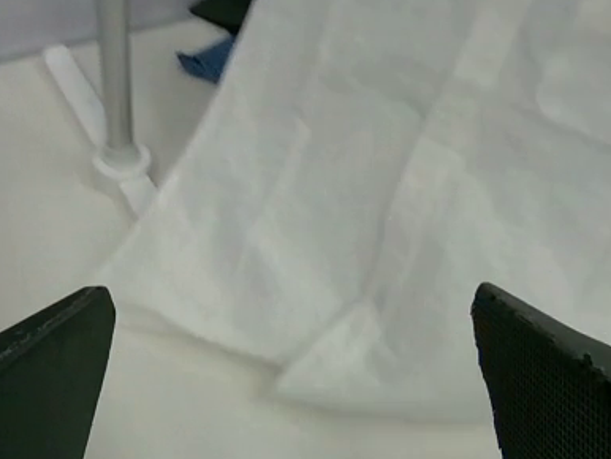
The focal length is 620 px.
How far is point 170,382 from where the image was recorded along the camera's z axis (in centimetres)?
47.6

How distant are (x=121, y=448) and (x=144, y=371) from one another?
0.06m

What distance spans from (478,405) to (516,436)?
0.38 metres

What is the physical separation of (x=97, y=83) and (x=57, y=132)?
0.279 ft

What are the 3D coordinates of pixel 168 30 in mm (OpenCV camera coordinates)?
(-168, -243, 746)

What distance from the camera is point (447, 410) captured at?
479 mm

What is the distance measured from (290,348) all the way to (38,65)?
17.34 inches

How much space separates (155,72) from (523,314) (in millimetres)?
644

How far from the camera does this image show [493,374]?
0.447 feet

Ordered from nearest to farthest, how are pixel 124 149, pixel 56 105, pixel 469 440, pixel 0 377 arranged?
1. pixel 0 377
2. pixel 469 440
3. pixel 124 149
4. pixel 56 105

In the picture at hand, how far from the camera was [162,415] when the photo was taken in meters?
0.46

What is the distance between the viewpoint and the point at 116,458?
436 mm

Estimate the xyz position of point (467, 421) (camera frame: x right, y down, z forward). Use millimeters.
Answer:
(126, 150, 488)

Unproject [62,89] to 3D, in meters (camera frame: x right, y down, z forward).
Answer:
(-0.253, -0.146, 0.631)

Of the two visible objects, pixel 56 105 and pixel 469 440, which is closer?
pixel 469 440

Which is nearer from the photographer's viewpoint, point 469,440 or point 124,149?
point 469,440

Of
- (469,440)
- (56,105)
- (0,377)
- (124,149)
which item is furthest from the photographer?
(56,105)

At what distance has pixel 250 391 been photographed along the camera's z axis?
1.578 feet

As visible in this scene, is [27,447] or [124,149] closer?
[27,447]

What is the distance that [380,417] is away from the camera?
19.05 inches

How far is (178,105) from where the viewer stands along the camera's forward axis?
66.7 centimetres

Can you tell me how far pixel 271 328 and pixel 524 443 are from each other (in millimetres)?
381

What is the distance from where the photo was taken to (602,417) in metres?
0.09
